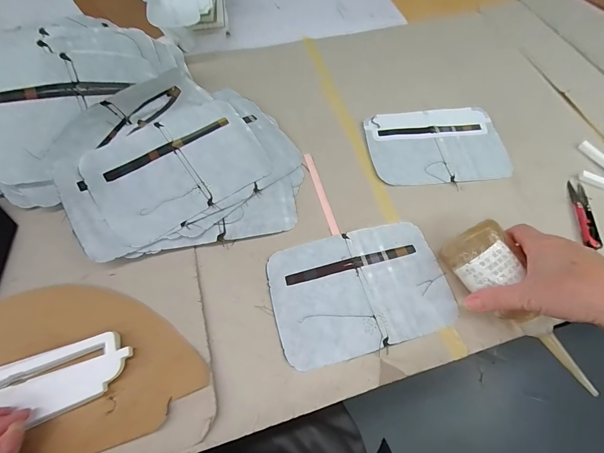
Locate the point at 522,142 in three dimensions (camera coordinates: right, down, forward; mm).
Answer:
(330, -125, 442)

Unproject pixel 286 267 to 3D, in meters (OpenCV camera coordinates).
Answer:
(-0.018, 0.047, 0.336)

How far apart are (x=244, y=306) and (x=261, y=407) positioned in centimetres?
9.5

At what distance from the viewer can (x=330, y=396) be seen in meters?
0.277

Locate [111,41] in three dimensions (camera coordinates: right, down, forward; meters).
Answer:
(-0.233, -0.227, 0.361)

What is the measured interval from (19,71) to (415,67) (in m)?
0.743

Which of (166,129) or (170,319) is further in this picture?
(166,129)

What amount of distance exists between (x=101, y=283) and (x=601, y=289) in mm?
448

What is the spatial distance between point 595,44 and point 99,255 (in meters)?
0.927

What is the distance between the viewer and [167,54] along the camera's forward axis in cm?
39.9

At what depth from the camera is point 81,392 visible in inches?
10.17

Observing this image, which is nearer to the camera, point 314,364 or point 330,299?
point 314,364

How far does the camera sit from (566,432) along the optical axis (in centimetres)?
88.9

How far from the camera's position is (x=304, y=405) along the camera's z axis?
273 mm

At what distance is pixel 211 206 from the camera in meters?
0.340

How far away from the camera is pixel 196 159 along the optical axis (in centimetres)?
35.8

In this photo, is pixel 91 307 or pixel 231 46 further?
pixel 231 46

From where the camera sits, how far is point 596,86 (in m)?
0.514

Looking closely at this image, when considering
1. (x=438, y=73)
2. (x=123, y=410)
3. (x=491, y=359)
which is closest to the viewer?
(x=123, y=410)

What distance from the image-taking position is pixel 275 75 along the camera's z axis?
0.485 metres

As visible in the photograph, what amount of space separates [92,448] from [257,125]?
0.379m

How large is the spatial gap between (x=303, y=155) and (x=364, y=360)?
26.8 centimetres

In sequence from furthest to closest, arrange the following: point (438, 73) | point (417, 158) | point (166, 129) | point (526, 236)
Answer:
point (438, 73)
point (417, 158)
point (166, 129)
point (526, 236)
